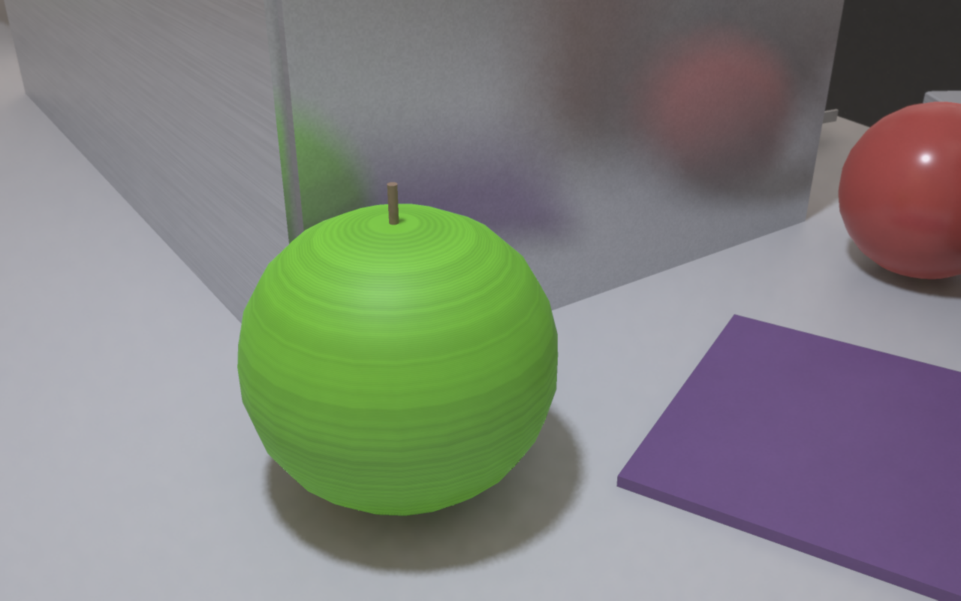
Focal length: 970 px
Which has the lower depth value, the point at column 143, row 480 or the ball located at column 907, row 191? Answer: point at column 143, row 480
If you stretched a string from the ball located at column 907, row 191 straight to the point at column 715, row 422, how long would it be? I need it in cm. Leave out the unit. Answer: 12.3
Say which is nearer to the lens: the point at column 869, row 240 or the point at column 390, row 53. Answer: point at column 390, row 53
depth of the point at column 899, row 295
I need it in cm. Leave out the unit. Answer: 36.7
